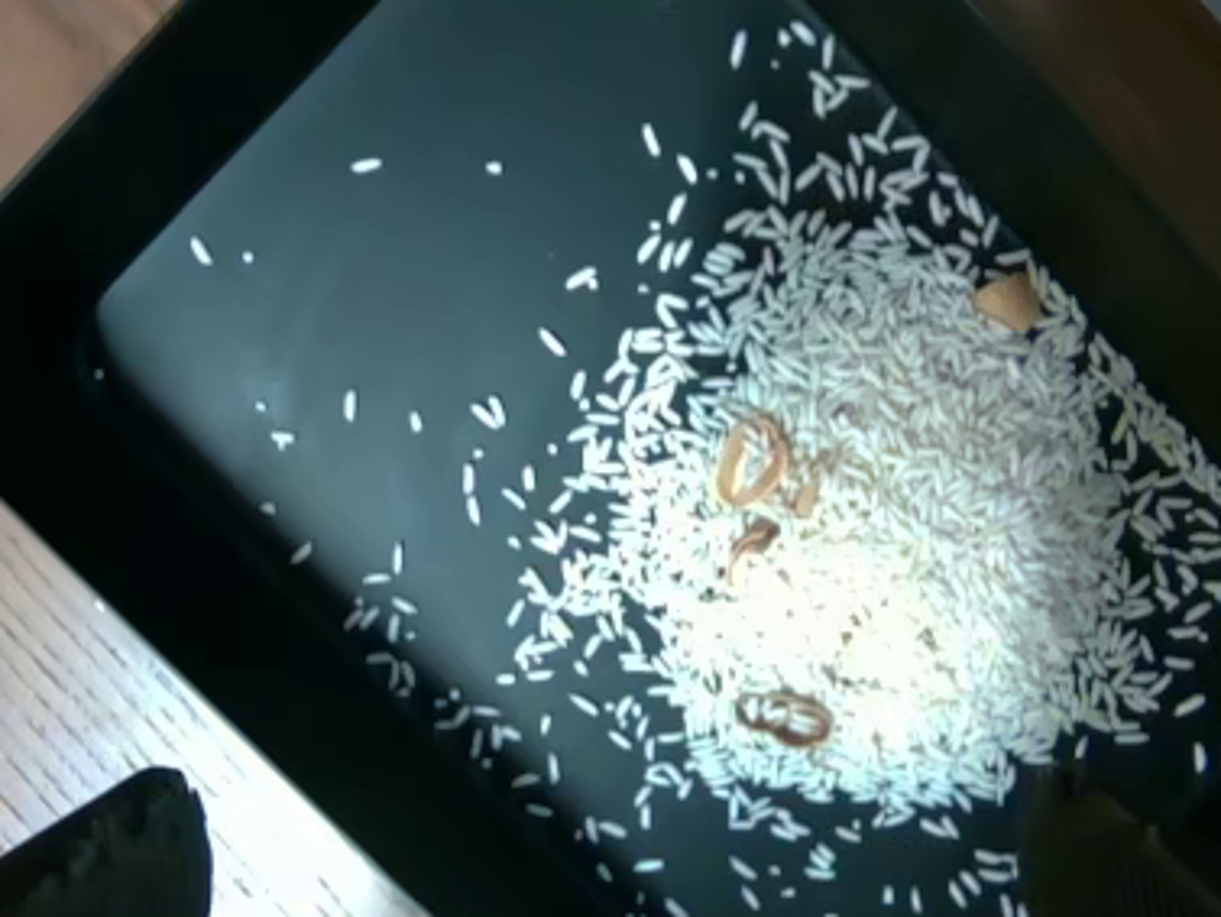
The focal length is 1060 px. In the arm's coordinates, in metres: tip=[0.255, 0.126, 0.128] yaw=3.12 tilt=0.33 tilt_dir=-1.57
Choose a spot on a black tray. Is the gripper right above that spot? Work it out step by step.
Black tray: pixel (102, 354)
Going straight down, the gripper lands at: (606, 528)
Gap right in the picture ~ -0.110 m
Gap up in the picture ~ 0.037 m
Picture right, in the arm's axes = (cos(yaw), sin(yaw)) = (cos(3.12), sin(3.12)) = (-1.000, 0.022)
Picture up, in the arm's axes = (-sin(yaw), cos(yaw)) = (-0.022, -1.000)
Move = gap right * picture right + gap up * picture up = -0.110 * (-1.000, 0.022) + 0.037 * (-0.022, -1.000) = (0.109, -0.039) m
Target = tip + move = (0.255, 0.126) + (0.109, -0.039) = (0.364, 0.087) m
Distance to move = sqrt(0.109**2 + (-0.039)**2) = 0.116 m
Lined up (within 0.02 m)? 0.116 >= 0.02, so no
